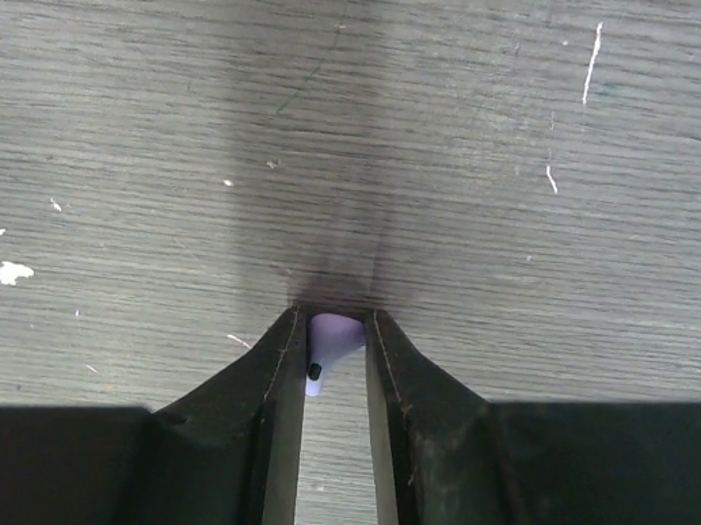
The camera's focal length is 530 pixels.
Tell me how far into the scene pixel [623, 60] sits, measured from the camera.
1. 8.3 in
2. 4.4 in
2.
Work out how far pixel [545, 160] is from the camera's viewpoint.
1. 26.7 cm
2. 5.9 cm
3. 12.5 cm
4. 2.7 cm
3.
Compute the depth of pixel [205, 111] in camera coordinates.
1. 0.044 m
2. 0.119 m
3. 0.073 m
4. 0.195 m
2.
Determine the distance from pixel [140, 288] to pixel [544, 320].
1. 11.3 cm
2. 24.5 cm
1.
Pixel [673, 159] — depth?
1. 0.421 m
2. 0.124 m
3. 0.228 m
2.
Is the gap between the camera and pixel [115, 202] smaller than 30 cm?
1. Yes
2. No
1.
